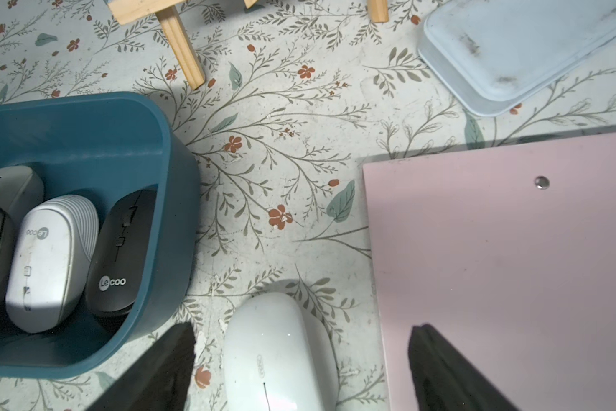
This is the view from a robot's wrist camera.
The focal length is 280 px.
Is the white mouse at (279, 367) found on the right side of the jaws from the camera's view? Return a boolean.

false

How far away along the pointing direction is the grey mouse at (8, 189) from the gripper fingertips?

approximately 0.149 meters

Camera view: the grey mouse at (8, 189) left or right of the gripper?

left

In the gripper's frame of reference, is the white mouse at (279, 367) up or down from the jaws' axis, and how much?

0.076 meters down

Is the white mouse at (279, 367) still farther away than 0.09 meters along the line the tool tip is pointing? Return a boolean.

false

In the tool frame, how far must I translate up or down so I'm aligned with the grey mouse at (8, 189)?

0.029 meters down

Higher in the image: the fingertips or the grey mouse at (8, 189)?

the grey mouse at (8, 189)

